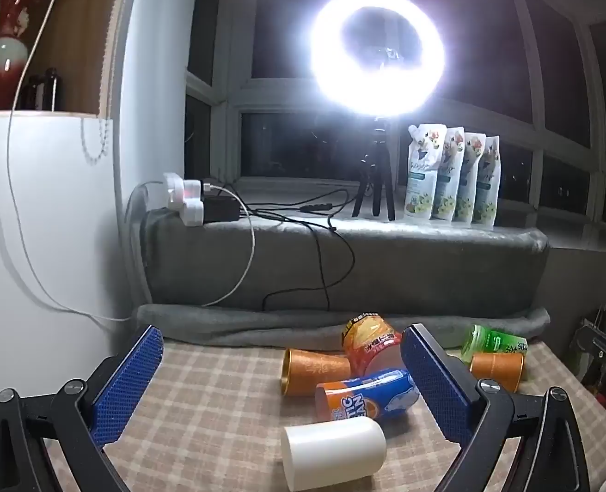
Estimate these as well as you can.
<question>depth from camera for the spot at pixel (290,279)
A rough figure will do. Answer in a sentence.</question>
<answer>The camera sees the spot at pixel (290,279) at a depth of 46cm.</answer>
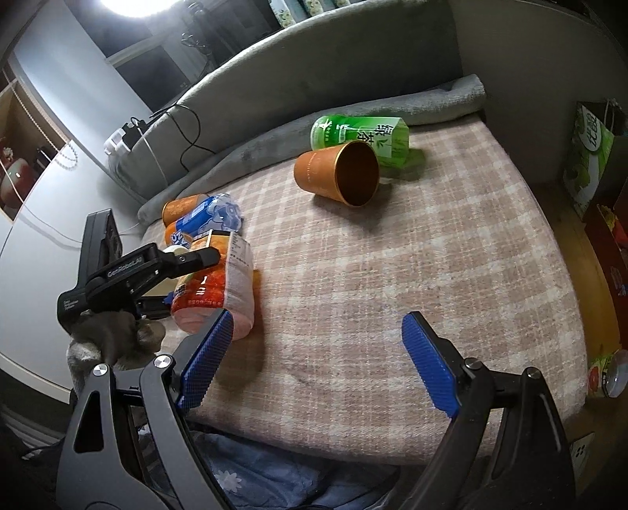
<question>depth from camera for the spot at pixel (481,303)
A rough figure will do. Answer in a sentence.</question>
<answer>The camera sees the spot at pixel (481,303) at a depth of 15cm.</answer>
